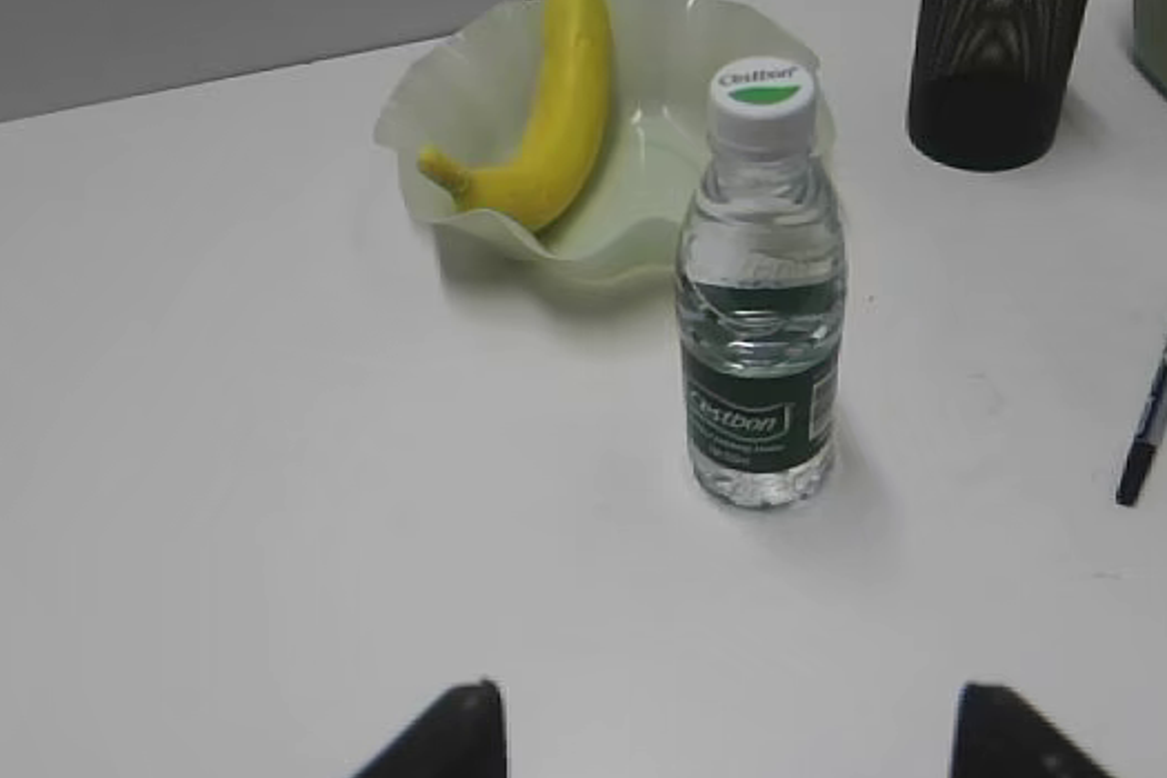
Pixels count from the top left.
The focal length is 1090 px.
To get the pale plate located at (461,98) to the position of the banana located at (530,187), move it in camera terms 41 mm right, 56 mm down and 46 mm back.
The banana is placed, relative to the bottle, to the left in this shot.
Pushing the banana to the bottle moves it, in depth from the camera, closer
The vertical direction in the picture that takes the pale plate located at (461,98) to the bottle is down.
